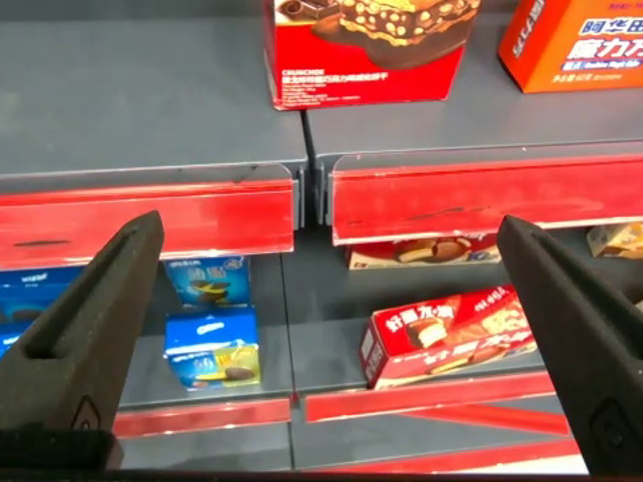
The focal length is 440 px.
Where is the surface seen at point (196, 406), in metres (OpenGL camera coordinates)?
(-0.166, -0.218, -0.565)

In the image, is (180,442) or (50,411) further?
(180,442)

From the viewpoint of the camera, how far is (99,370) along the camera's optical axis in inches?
3.23

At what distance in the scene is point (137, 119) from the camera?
23.4 centimetres

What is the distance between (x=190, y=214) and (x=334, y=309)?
44.8cm

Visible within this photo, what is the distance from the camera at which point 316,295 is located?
0.66m

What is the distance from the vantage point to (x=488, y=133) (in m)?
0.24

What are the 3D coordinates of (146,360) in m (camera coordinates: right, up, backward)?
(-0.241, -0.164, -0.583)

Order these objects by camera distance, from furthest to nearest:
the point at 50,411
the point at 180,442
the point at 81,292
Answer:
the point at 180,442 → the point at 81,292 → the point at 50,411

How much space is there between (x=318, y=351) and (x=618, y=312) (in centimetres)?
54.4

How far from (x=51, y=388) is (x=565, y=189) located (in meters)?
0.26

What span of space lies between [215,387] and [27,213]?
417 mm

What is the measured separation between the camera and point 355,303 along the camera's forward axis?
2.140 feet

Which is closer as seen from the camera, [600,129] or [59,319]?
[59,319]

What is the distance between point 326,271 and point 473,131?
455 millimetres

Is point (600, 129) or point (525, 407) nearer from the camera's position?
point (600, 129)

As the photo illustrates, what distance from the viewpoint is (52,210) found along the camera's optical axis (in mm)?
207

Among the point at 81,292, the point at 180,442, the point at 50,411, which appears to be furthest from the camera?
the point at 180,442

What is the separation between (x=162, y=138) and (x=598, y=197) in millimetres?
244

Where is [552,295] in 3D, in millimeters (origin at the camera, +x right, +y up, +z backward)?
(52, -12, -101)

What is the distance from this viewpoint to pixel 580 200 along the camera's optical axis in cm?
25.0

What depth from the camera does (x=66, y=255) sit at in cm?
22.2

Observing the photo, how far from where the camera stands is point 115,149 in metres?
0.22
